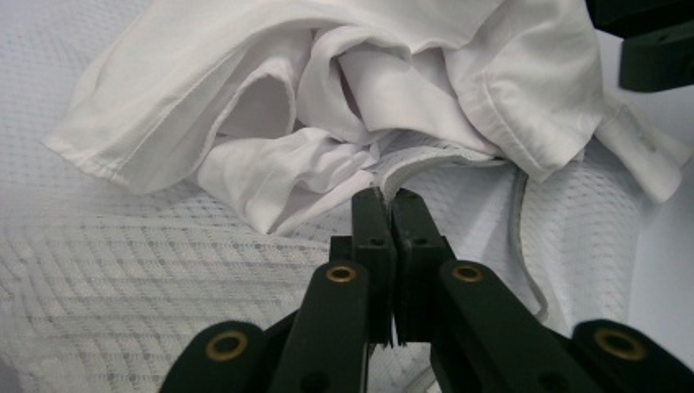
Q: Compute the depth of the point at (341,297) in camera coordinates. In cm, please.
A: 6.4 cm
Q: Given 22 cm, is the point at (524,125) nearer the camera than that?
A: Yes
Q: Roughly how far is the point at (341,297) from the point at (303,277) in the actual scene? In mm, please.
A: 102 mm
